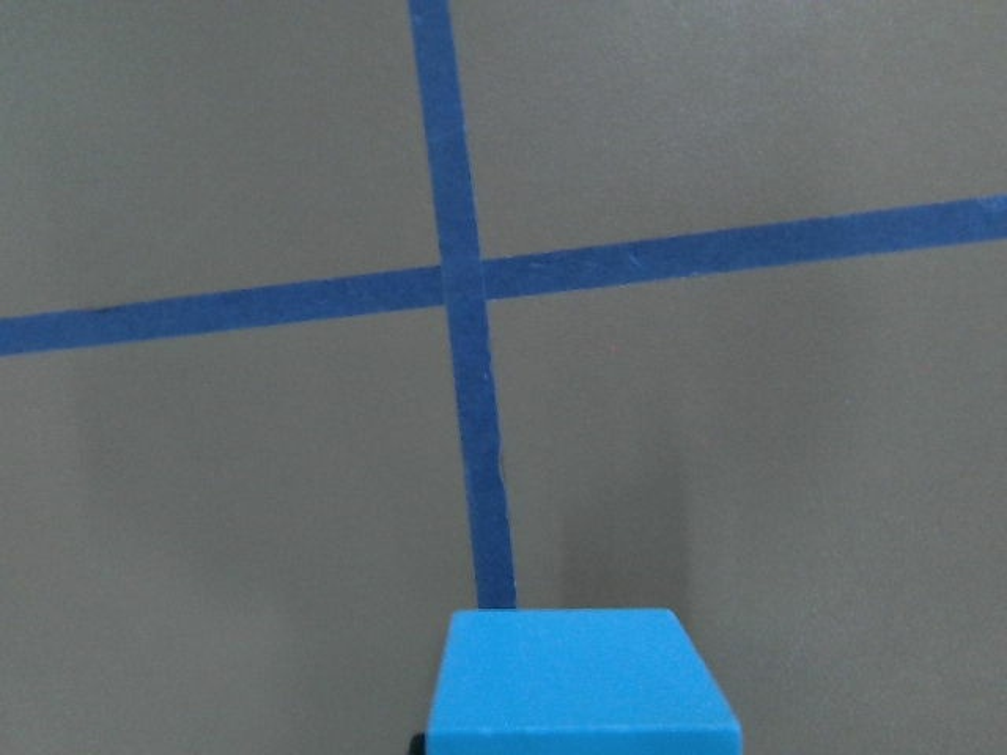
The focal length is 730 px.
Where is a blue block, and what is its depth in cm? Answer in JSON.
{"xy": [537, 683], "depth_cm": 11.9}
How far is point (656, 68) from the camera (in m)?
0.175
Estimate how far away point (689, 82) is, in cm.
17.4
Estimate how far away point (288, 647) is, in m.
0.190
